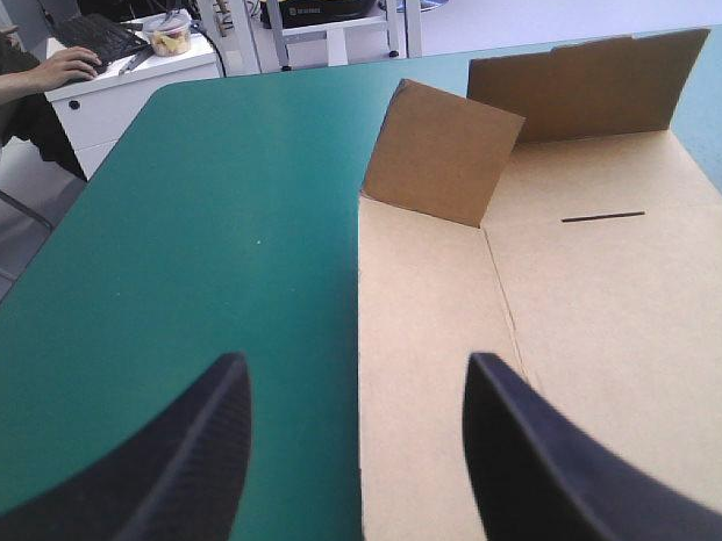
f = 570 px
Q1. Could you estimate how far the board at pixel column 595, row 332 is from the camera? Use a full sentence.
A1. Relative to the camera, the board at pixel column 595, row 332 sits at a depth of 350 mm.

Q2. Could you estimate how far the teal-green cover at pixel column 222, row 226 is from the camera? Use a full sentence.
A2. Relative to the camera, the teal-green cover at pixel column 222, row 226 sits at a depth of 482 mm.

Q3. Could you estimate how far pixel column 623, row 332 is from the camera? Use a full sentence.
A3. Relative to the camera, pixel column 623, row 332 sits at a depth of 347 mm.

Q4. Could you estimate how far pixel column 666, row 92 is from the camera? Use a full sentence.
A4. Relative to the camera, pixel column 666, row 92 sits at a depth of 444 mm.

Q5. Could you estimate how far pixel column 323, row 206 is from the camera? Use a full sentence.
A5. Relative to the camera, pixel column 323, row 206 sits at a depth of 488 mm.

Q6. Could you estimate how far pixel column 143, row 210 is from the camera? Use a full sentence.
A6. Relative to the camera, pixel column 143, row 210 sits at a depth of 515 mm.

